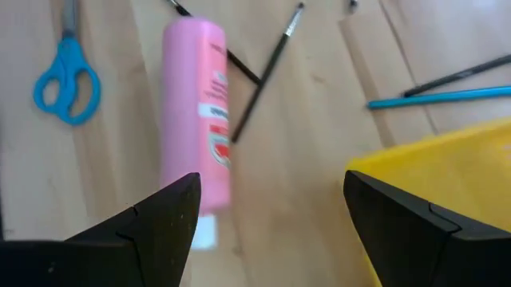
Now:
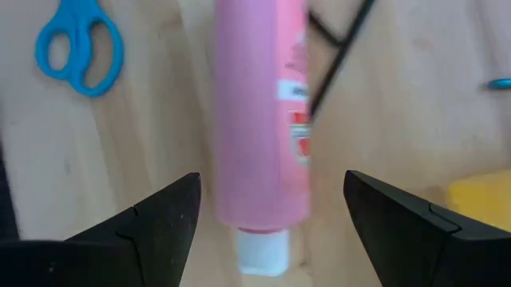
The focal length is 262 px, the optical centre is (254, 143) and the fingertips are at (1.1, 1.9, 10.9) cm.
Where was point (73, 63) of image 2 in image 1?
[61, 100]
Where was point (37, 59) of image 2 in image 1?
[34, 98]
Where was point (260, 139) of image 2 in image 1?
[188, 144]
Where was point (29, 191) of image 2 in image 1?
[17, 202]
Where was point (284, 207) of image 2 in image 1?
[207, 193]
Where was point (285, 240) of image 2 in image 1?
[213, 222]
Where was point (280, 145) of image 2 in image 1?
[203, 149]
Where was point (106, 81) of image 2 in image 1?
[85, 113]
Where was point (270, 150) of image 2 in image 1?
[195, 151]
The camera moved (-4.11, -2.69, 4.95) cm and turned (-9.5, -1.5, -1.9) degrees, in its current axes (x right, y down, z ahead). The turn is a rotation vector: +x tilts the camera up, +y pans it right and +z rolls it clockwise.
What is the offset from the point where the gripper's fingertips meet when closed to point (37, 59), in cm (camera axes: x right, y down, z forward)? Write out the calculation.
Match in image 1: (34, 98)
Lens distortion: small
Corrected for the turn = (34, 98) rotated by (9.5, 1.5, 1.9) degrees = (38, 46)
Shift in y = 46 - 59 = -13 px
Pixels from centre = 46 - 143 = -97 px
Depth = (focal length * move down - pixels from centre * move ahead) / shift = (262 * (-2.69) - (-97) * 4.95) / (-13) = (-704.78 - (-480.15)) / (-13) = -224.63 / (-13) = 17.3 cm
Right of the camera: about -14.6 cm
Down from the camera: about -5.7 cm
From the fingertips = (right, down, depth) - fingertips = (-14.6, -5.7, 17.3) - (1.1, 1.9, 10.9) = (-15.7, -7.6, 6.4) cm
Between the fingers? no
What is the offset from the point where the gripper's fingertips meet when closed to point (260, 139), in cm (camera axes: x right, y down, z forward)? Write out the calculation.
Match in image 1: (188, 144)
Lens distortion: small
Corrected for the turn = (188, 144) rotated by (9.5, 1.5, 1.9) degrees = (195, 98)
Shift in x = 195 - 260 = -65 px
Pixels from centre = 195 - 254 = -59 px
Depth = (focal length * move right - pixels from centre * move ahead) / shift = (262 * (-4.11) - (-59) * 4.95) / (-65) = (-1076.82 - (-292.05)) / (-65) = -784.77 / (-65) = 12.1 cm
Right of the camera = (x - centre x) * depth / focal length = (260 - 254) * 12.1 / 262 = 0.3 cm
Down from the camera = (y - centre y) * depth / focal length = (139 - 143) * 12.1 / 262 = -0.2 cm
From the fingertips = (right, down, depth) - fingertips = (0.3, -0.2, 12.1) - (1.1, 1.9, 10.9) = (-0.8, -2.1, 1.2) cm
Between the fingers? no
